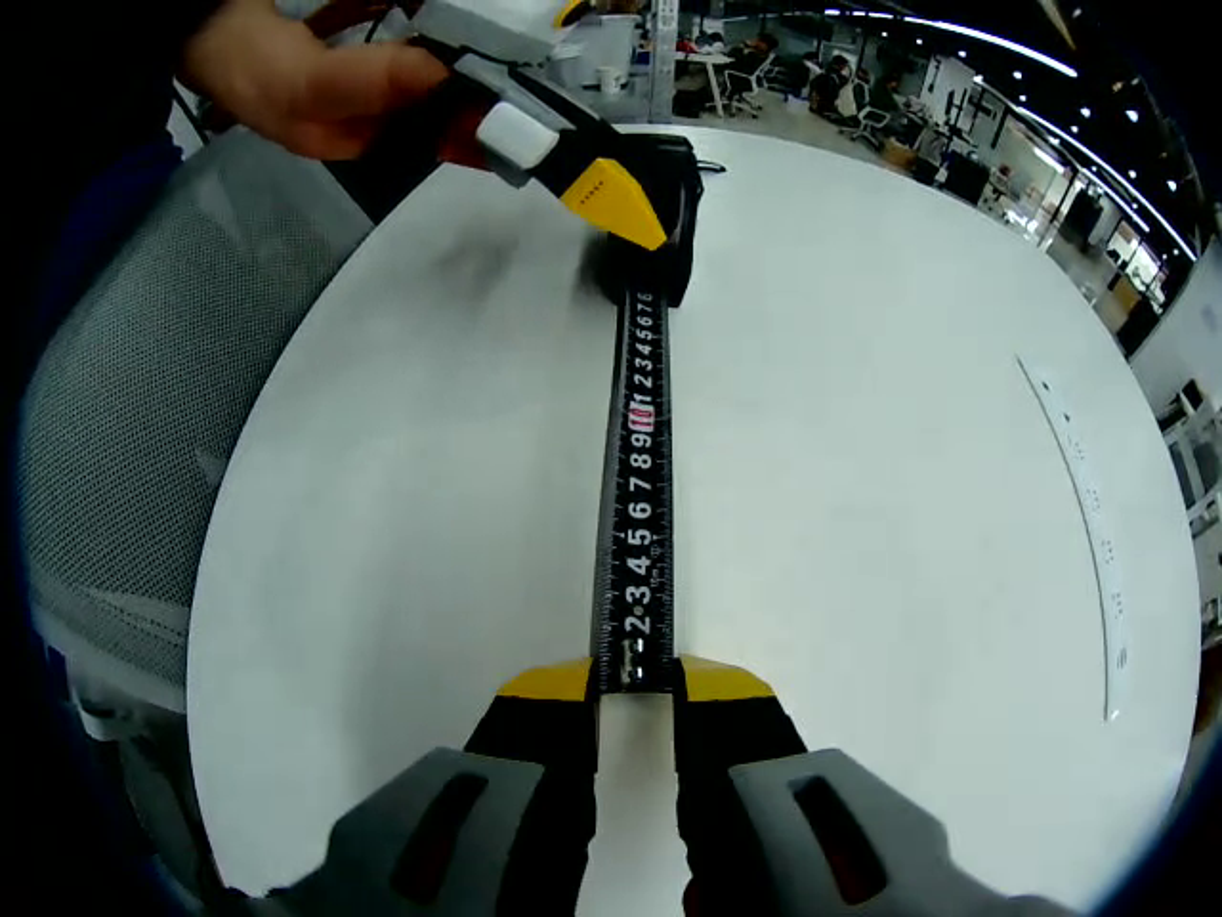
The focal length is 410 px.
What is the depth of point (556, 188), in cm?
14.1
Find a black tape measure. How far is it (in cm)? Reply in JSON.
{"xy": [634, 577], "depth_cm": 12.0}
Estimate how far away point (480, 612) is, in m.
0.14
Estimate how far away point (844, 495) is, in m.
0.16
